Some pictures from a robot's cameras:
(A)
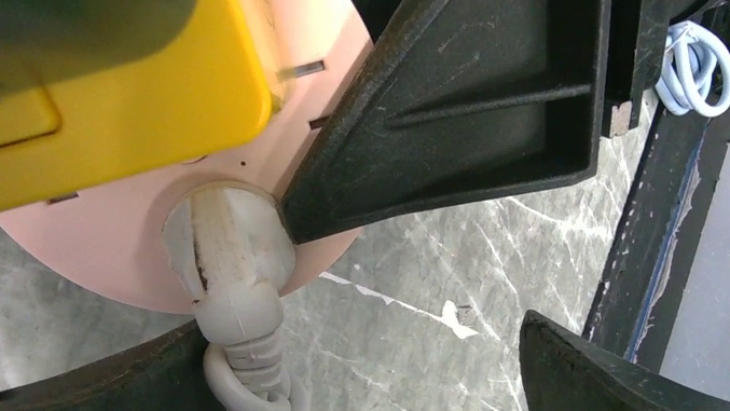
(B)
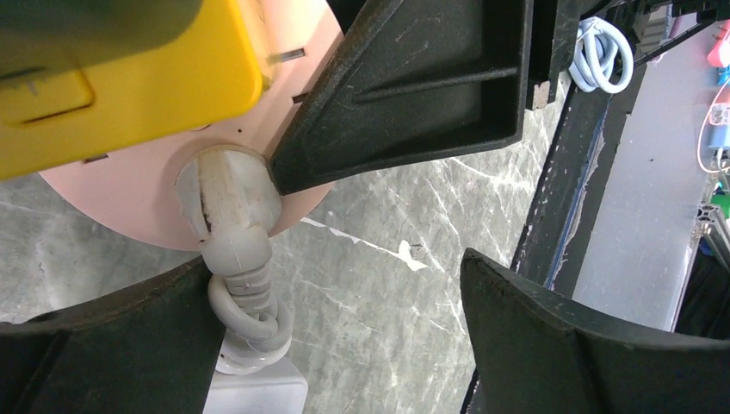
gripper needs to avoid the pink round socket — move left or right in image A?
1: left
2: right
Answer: 2
